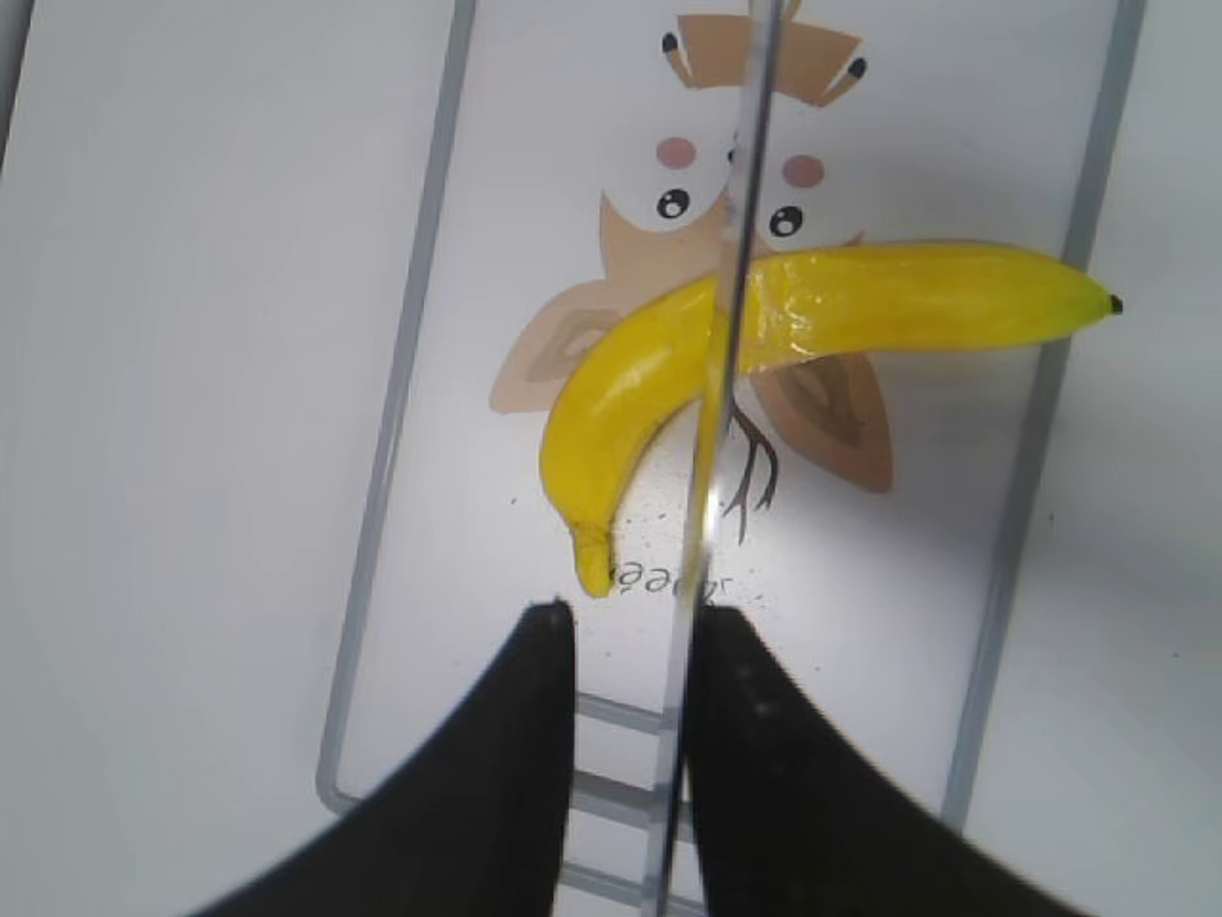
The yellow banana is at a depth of 0.283 metres.
